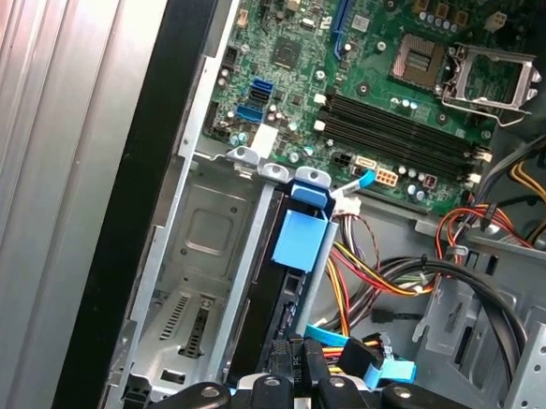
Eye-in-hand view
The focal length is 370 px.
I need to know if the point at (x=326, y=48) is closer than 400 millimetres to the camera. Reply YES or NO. YES
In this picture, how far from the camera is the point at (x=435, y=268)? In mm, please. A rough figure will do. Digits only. 289
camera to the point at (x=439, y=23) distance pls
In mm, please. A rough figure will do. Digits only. 321
